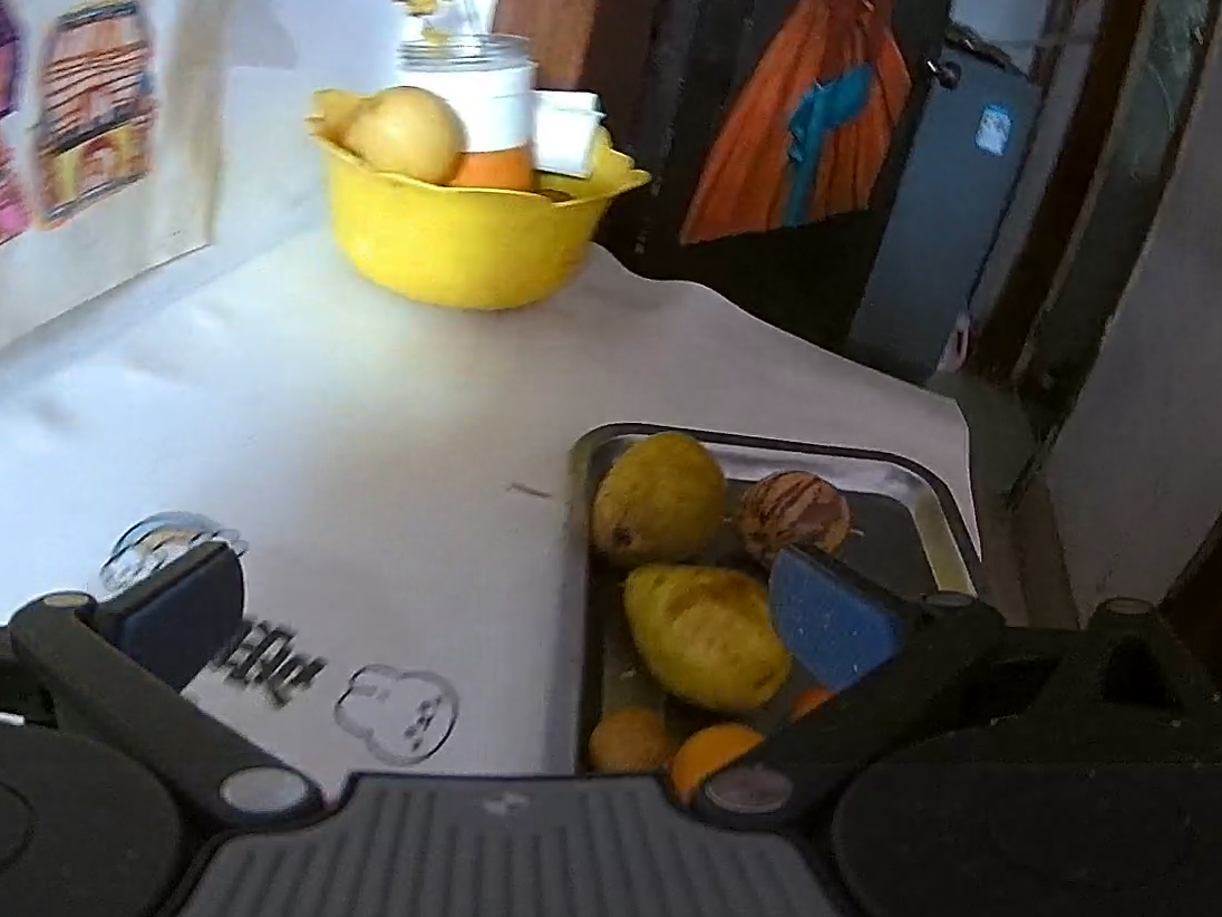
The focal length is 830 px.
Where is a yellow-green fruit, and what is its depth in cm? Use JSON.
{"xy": [662, 494], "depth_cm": 32.4}
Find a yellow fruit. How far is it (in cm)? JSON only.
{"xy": [408, 132], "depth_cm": 42.0}
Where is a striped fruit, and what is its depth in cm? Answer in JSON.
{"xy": [786, 510], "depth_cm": 33.2}
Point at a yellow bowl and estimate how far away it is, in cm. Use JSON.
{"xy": [464, 248], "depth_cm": 46.4}
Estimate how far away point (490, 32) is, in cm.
58.6
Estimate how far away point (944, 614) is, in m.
0.090
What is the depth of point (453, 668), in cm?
28.5
